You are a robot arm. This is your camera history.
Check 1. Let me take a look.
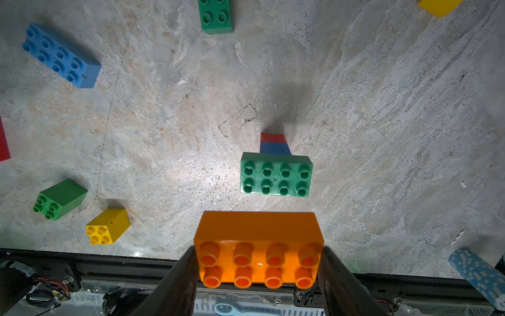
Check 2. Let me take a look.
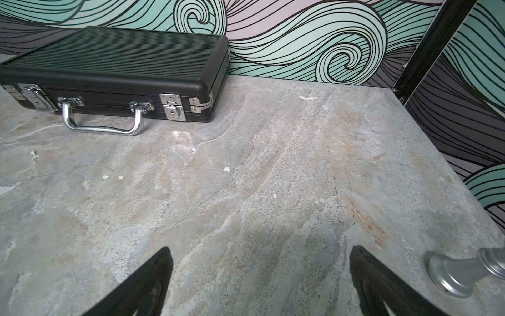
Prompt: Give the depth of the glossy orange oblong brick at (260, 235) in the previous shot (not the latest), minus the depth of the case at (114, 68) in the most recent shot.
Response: -17.1 centimetres

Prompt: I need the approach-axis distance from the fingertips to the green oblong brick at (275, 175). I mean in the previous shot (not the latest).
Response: approx. 7.1 centimetres

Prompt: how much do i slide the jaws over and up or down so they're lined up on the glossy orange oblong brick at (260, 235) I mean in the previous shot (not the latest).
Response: right: 0.1 centimetres, then up: 1.7 centimetres

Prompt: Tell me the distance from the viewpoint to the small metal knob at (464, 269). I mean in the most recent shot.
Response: approx. 15.5 centimetres

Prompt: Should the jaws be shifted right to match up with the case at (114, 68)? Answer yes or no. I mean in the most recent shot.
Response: no

